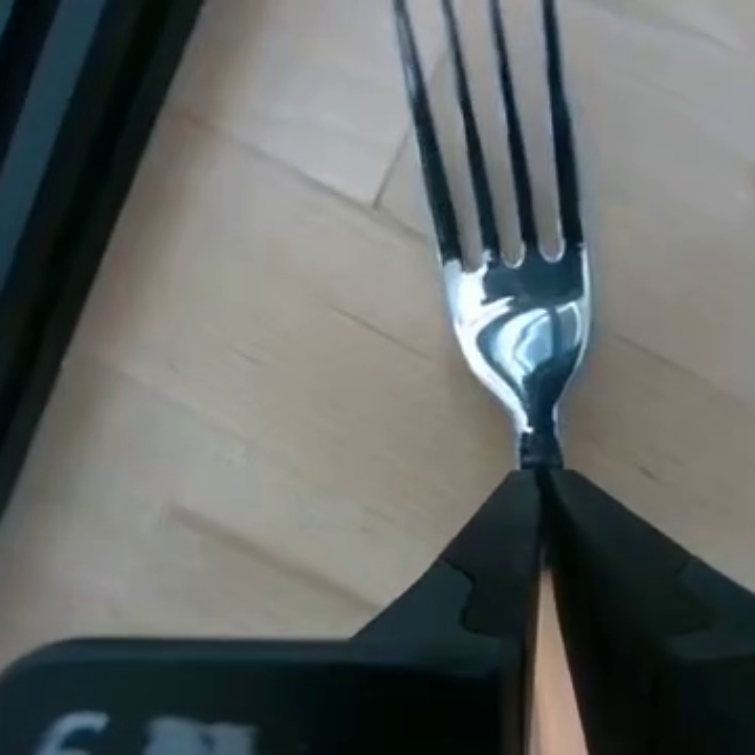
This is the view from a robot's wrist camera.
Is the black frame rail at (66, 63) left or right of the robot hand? left
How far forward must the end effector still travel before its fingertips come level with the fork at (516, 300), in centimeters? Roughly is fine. approx. 1 cm
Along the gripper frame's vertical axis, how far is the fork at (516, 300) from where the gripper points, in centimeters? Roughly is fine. 3 cm up
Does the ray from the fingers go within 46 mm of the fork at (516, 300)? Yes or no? yes
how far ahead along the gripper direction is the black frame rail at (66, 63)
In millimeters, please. approx. 9 mm
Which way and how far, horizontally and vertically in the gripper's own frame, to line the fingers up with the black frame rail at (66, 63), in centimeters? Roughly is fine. 7 cm left, then 7 cm up
